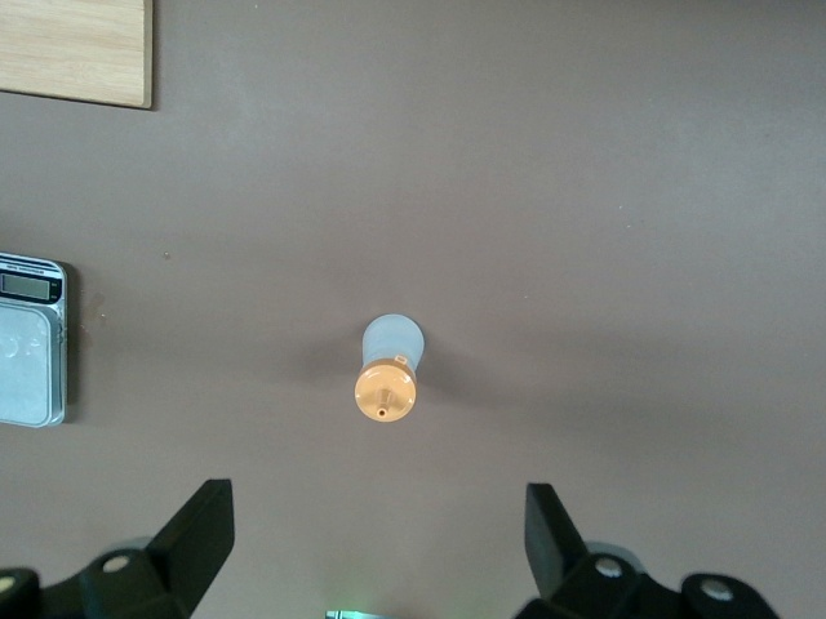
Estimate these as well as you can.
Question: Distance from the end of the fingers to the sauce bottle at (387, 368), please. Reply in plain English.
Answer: Measured at the fingertips, my distance to the sauce bottle at (387, 368) is 26.4 cm.

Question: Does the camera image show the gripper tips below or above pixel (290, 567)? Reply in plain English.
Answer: The gripper tips appear above pixel (290, 567) in the camera image.

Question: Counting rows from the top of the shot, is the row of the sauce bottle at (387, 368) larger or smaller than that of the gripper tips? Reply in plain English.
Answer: The row number is smaller for the sauce bottle at (387, 368).

